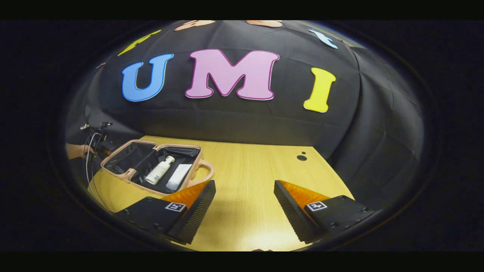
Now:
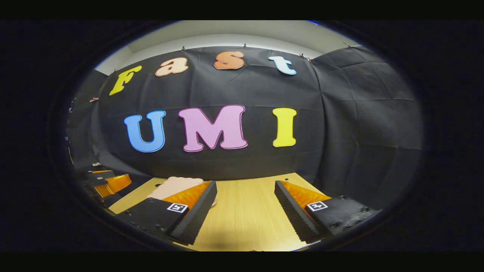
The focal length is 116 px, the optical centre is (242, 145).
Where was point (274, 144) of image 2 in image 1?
[305, 105]
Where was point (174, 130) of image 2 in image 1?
[179, 73]
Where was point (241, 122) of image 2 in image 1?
[271, 70]
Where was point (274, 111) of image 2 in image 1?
[313, 69]
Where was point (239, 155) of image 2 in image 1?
[258, 110]
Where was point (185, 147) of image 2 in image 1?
[188, 92]
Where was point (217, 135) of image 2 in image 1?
[235, 80]
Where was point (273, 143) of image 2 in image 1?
[304, 104]
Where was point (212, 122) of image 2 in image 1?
[233, 64]
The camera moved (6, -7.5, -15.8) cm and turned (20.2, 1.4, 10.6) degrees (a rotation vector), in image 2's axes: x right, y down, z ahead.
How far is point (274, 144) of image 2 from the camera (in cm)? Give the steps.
Match in image 1: (305, 105)
Lens distortion: too large to triangulate
Estimated depth: about 67.2 cm
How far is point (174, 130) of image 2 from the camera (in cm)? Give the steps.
Match in image 1: (179, 73)
Lens distortion: too large to triangulate
Estimated depth: about 56.1 cm
